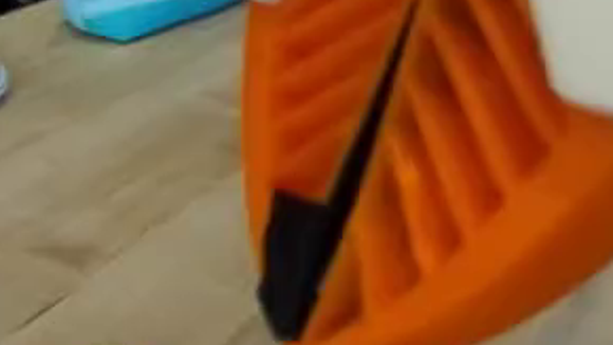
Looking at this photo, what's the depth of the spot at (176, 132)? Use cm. 57.4 cm
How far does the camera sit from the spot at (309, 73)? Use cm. 14.6 cm
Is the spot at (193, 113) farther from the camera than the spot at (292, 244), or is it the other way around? the spot at (193, 113)
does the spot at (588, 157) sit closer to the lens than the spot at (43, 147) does yes
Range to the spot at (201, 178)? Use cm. 52.4 cm
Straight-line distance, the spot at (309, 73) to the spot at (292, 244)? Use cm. 3.2 cm
